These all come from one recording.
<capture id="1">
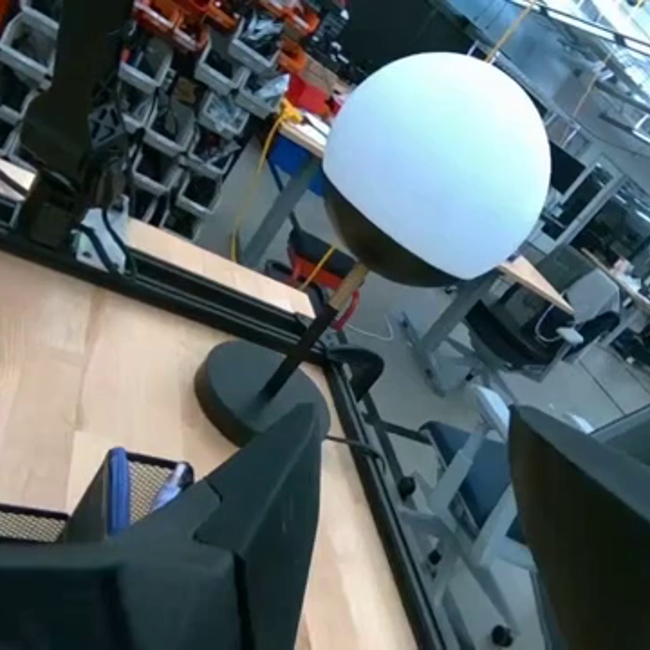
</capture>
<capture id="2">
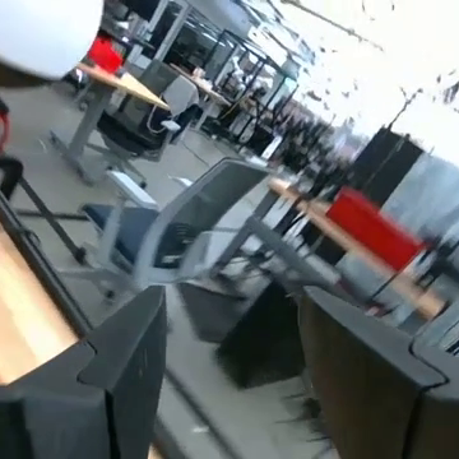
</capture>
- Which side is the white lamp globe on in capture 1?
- Right
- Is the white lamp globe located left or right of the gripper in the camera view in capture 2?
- Left
